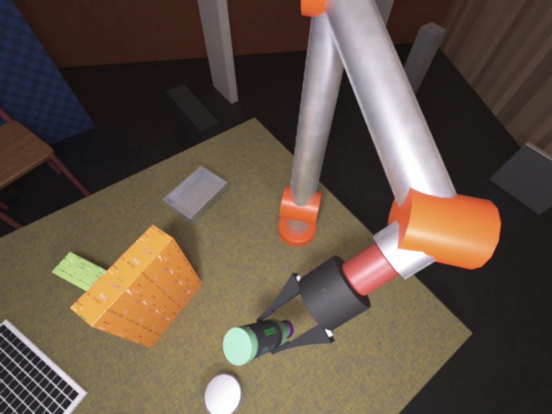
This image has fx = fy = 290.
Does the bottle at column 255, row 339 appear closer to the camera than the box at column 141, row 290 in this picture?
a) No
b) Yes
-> b
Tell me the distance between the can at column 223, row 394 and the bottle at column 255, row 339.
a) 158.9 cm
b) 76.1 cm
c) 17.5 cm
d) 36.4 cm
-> d
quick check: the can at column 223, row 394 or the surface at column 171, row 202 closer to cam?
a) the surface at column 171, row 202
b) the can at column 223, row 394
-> b
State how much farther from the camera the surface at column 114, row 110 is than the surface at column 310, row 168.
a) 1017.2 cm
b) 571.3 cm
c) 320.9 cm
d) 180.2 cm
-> d
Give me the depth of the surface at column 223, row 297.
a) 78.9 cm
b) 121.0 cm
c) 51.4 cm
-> a
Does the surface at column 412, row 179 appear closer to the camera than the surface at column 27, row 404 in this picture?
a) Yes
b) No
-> a
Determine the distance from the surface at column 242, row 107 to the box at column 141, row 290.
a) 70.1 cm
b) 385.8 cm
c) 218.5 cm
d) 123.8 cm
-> c
